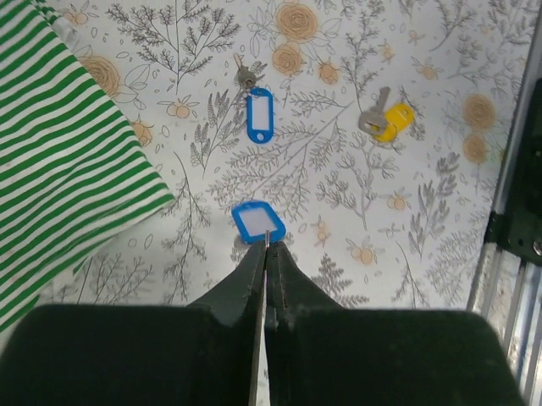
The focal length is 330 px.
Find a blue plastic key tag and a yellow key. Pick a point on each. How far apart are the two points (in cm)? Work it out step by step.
Blue plastic key tag: pixel (260, 128), depth: about 27.5 cm
Yellow key: pixel (400, 116), depth: about 30.5 cm
Offset in the image plane: about 13.0 cm
Depth offset = 30.5 - 27.5 = 3.0 cm
Total distance = sqrt(offset in the image plane^2 + depth offset^2) = sqrt(13.0^2 + 3.0^2) = 13.3 cm
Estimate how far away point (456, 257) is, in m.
0.300
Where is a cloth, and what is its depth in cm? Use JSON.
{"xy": [80, 182], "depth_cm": 22.4}
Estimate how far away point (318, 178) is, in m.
0.281
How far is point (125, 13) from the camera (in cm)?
26.6
